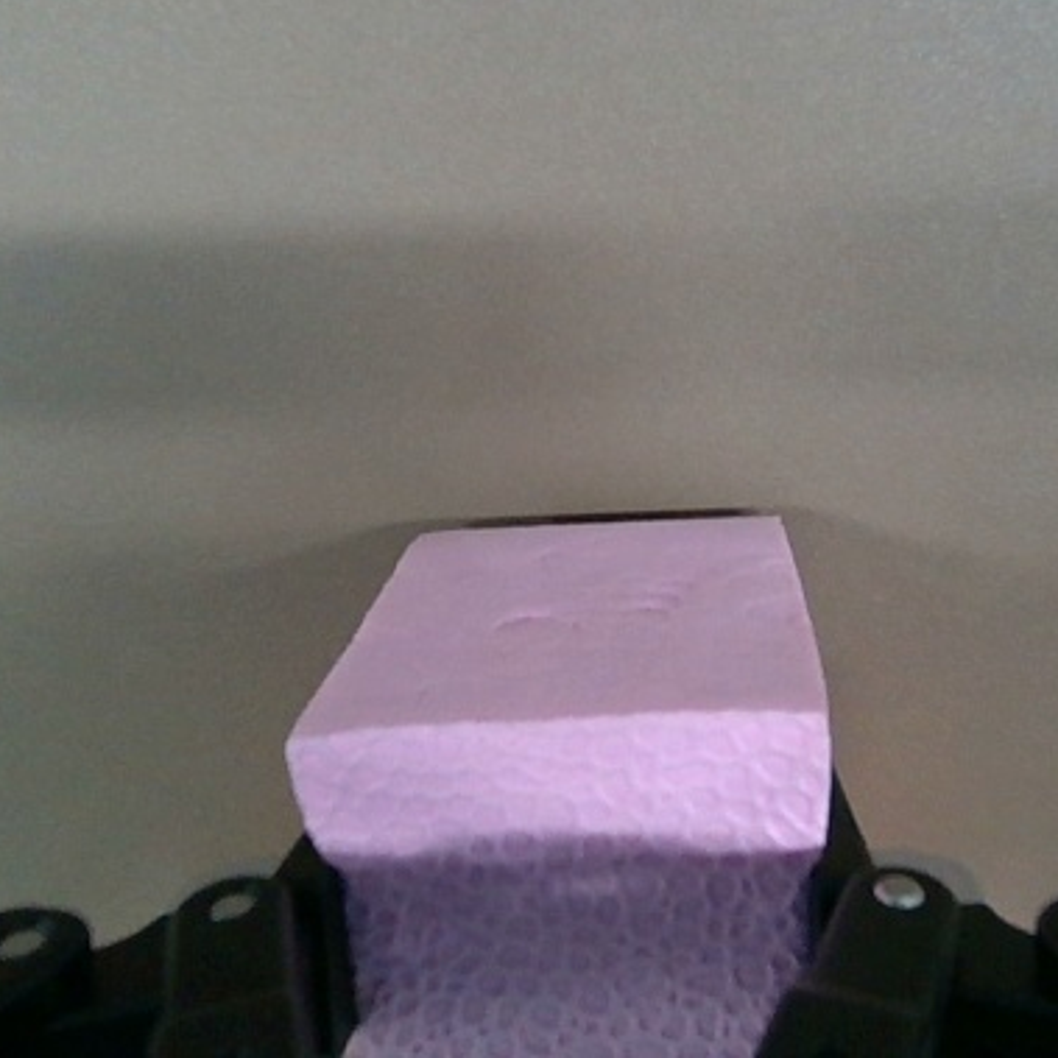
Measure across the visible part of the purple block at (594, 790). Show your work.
True span ≈ 5.6 cm
Edges: (298, 801), (828, 782)
Apparent span = √((828 − 298)² + (801 − 782)²) = 530 px
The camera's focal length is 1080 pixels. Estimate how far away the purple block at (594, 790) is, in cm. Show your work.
Depth = focal length × true span ÷ apparent span = 1080 × 5.6 ÷ 530 = 11.4 cm
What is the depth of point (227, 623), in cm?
19.1
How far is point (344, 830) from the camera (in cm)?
11.4
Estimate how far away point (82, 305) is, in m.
0.176
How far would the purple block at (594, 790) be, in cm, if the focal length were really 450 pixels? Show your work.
Depth = focal length × true span ÷ apparent span = 450 × 5.6 ÷ 530 = 4.8 cm
